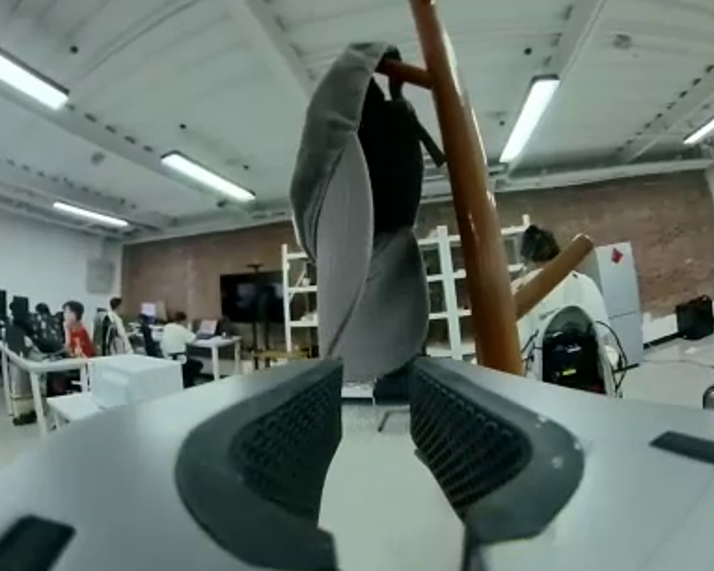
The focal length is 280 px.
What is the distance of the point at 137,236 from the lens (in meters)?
4.390

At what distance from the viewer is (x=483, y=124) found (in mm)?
2329

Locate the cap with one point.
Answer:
(357, 234)

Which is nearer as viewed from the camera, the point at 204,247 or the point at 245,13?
the point at 245,13

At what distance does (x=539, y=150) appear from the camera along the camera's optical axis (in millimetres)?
2854

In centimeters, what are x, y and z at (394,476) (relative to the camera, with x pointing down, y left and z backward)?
(135.5, -23.8, -186.2)

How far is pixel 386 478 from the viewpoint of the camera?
1.850 meters

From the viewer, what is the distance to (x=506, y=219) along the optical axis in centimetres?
331.3

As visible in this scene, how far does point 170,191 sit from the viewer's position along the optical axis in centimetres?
348.7

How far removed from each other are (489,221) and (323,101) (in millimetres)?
150

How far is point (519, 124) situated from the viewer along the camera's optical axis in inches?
68.72

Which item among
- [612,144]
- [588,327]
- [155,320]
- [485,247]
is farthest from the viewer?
[155,320]

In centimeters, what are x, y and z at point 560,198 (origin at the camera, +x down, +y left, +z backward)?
(-107.2, -275.8, -314.0)

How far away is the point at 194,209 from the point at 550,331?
5.038 meters

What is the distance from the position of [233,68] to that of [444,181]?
2636mm

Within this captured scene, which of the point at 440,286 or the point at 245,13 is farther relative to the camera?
the point at 440,286

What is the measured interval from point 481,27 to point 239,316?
167.17 inches

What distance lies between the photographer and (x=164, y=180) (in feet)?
10.153
